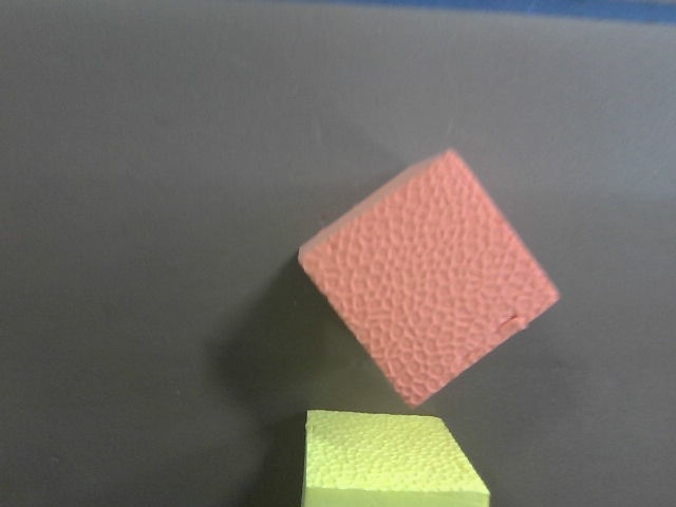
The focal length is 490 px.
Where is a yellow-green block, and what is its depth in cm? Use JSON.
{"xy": [381, 459], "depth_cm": 17.8}
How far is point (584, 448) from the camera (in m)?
0.225
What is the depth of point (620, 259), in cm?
22.0
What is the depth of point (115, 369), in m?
0.209
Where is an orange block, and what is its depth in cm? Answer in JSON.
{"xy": [426, 271], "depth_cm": 15.2}
